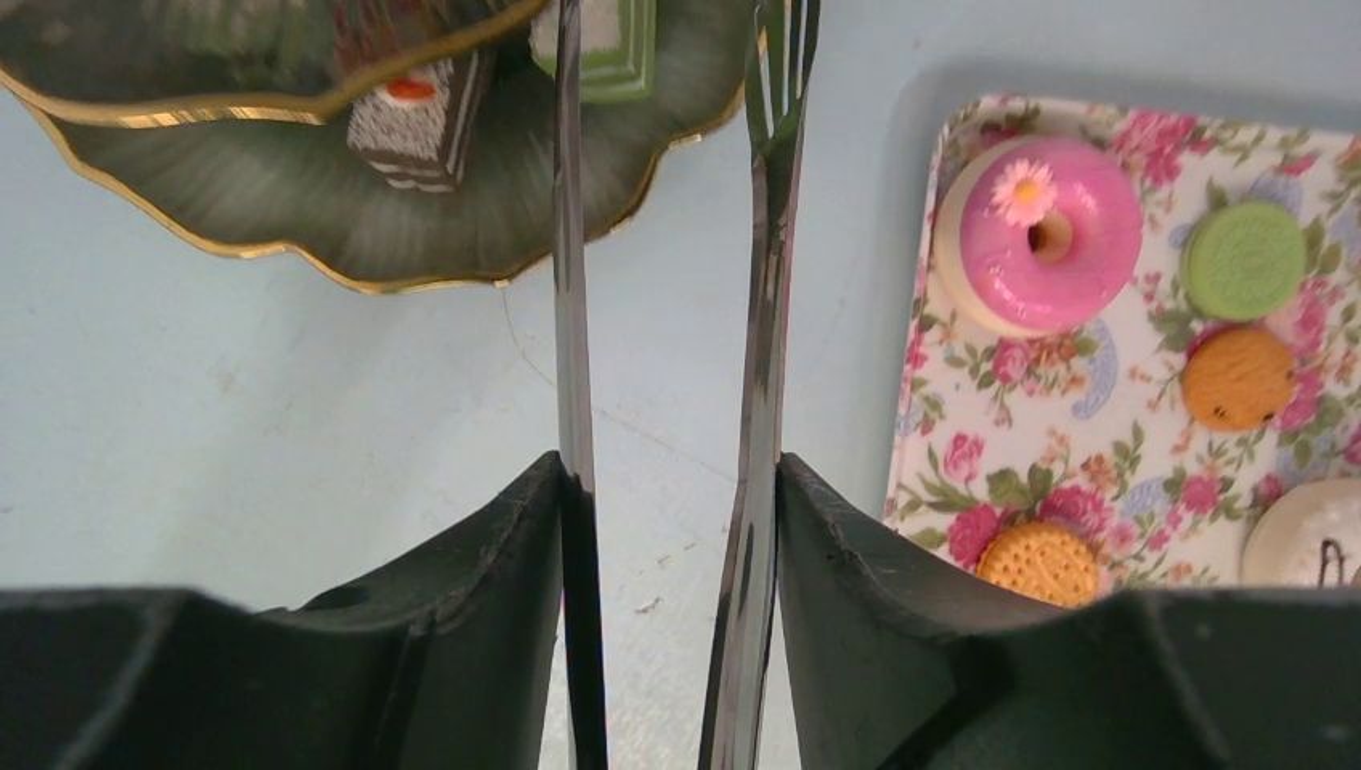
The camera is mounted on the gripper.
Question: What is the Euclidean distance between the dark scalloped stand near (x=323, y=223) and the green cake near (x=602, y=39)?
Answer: Around 10.3 cm

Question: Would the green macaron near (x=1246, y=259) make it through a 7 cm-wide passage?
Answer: Yes

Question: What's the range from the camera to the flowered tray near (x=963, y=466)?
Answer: Around 27.0 cm

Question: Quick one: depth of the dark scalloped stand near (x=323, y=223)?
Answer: Around 21.4 cm

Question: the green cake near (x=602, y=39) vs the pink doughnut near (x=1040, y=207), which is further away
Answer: The pink doughnut

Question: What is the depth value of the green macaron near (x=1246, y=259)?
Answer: Around 26.2 cm

